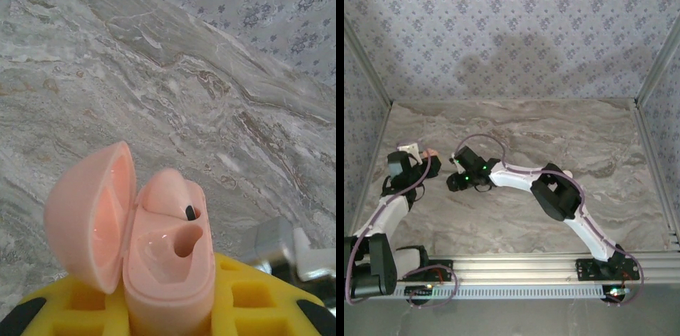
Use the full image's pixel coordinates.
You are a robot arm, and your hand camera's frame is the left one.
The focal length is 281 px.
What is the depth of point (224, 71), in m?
0.402
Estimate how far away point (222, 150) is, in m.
0.324
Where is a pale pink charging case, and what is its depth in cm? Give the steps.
Pixel: (170, 280)
Edge pixels: (70, 168), (213, 303)
Apparent span = sqrt((213 - 70)^2 + (303 - 168)^2) = 197 px
Real span ≈ 4.4 cm
Distance from the camera = focal length * real span / apparent span = 281 * 4.4 / 197 = 6.3 cm
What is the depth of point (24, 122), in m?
0.226
